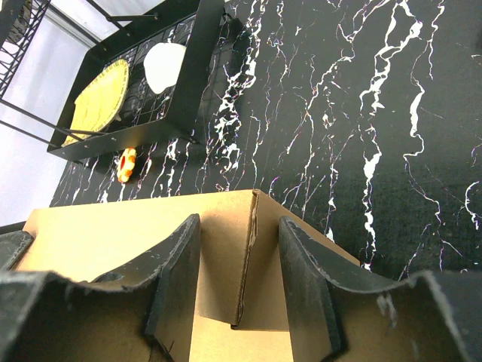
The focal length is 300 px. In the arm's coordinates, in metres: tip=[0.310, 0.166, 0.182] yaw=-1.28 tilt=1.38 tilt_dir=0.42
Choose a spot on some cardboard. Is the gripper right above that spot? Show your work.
Cardboard: at (83, 241)
Where the gripper would land: (240, 222)
Gap right in the image ≈ -0.124 m
Gap up in the image ≈ 0.007 m, after correcting for the viewing angle (in raw pixels, the point is below the landing spot)
Image right, in the arm's axes = (cos(yaw), sin(yaw)) = (cos(-1.28), sin(-1.28)) = (0.287, -0.958)
Image up, in the arm's axes = (-sin(yaw), cos(yaw)) = (0.958, 0.287)
Move = gap right * image right + gap up * image up = -0.124 * (0.287, -0.958) + 0.007 * (0.958, 0.287) = (-0.029, 0.121) m
New position = tip + move = (0.310, 0.166) + (-0.029, 0.121) = (0.281, 0.287) m
Length of the move = sqrt((-0.029)^2 + 0.121^2) = 0.124 m
Lined up (within 0.02 m)? 0.124 >= 0.02, so no
